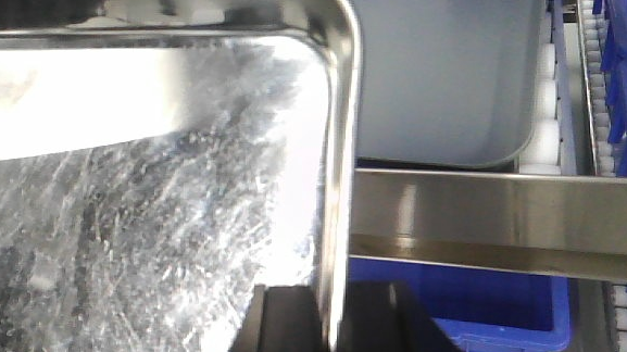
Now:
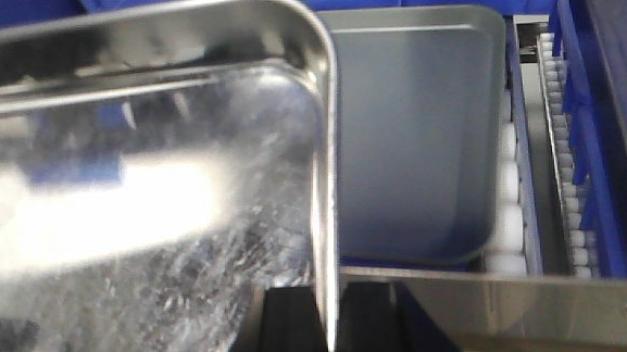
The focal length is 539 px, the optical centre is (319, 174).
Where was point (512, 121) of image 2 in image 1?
[552, 42]
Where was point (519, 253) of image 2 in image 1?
[554, 164]
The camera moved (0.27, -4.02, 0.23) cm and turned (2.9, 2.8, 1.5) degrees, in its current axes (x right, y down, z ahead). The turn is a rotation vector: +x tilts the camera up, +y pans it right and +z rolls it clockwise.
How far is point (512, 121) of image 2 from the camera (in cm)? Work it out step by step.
In image 1: (552, 42)
Lens distortion: small
Corrected for the turn = (552, 42) rotated by (-2.9, -2.8, -1.5) degrees = (516, 67)
Disparity in y = 67 - 121 = -54 px
Pixels from centre = 67 - 174 = -107 px
Depth = (focal length * move down - pixels from centre * move ahead) / disparity = (539 * (-4.02) - (-107) * 0.23) / (-54) = (-2166.78 - (-24.61)) / (-54) = -2142.17 / (-54) = 39.7 cm
